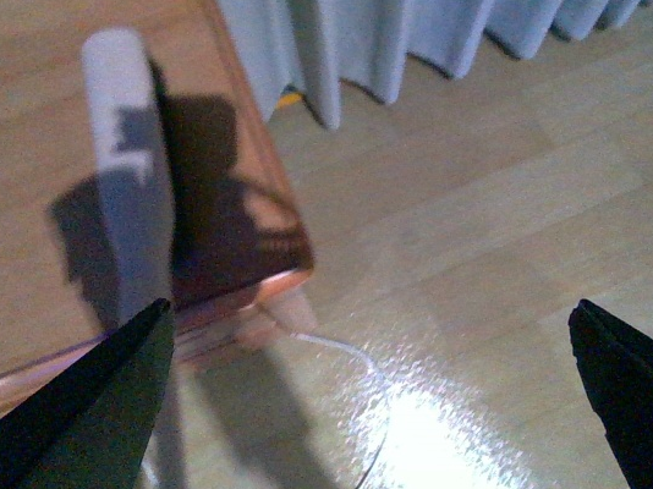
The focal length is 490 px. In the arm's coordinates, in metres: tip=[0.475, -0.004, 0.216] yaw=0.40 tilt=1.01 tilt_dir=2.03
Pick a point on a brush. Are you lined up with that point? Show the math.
Brush: at (126, 180)
Where the gripper would land if lowered straight down: (372, 442)
Offset right in the picture ~ -0.129 m
Offset up in the picture ~ 0.108 m
Picture right, in the arm's axes = (cos(yaw), sin(yaw)) = (cos(0.40), sin(0.40)) = (0.921, 0.389)
Picture up, in the arm's axes = (-sin(yaw), cos(yaw)) = (-0.389, 0.921)
Move = offset right * picture right + offset up * picture up = -0.129 * (0.921, 0.389) + 0.108 * (-0.389, 0.921) = (-0.161, 0.049) m
New position = tip + move = (0.475, -0.004) + (-0.161, 0.049) = (0.314, 0.045) m
Distance to move = sqrt((-0.161)**2 + 0.049**2) = 0.168 m
Lined up (within 0.02 m)? 0.168 >= 0.02, so no
